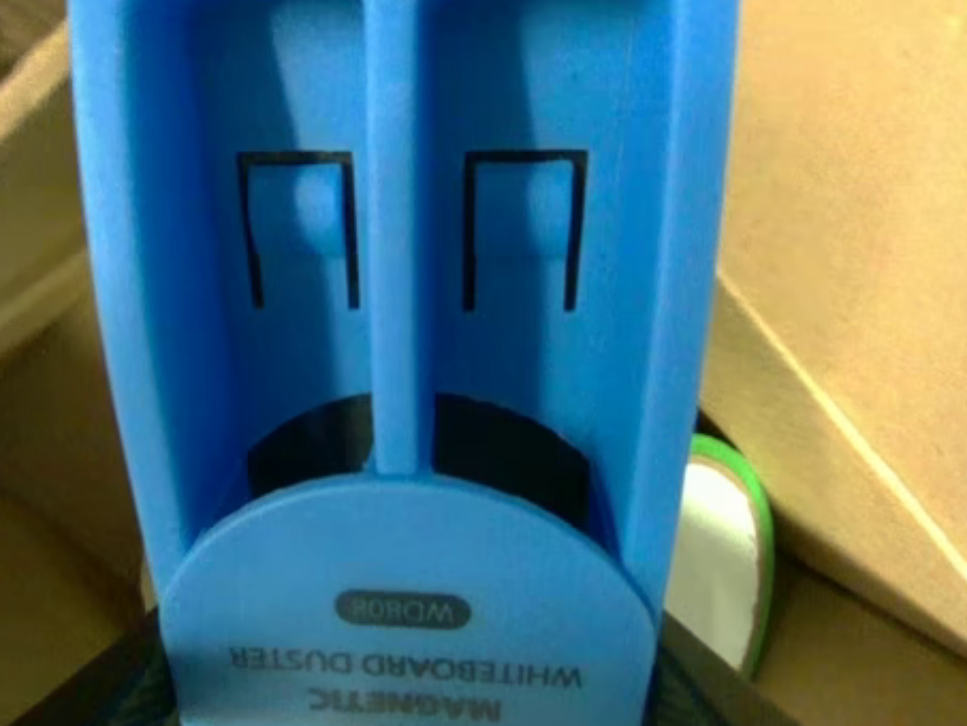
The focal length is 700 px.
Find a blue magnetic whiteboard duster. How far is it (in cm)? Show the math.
Pixel: (406, 161)
Edge pixels: (109, 365), (699, 365)
Size in pixels = 699 - 109 = 590 px
Real size ≈ 5.2 cm
Depth = focal length * real size / size in pixels = 700 * 5.2 / 590 = 6.2 cm
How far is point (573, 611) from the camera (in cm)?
6.6
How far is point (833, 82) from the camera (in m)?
0.133
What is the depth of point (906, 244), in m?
0.129
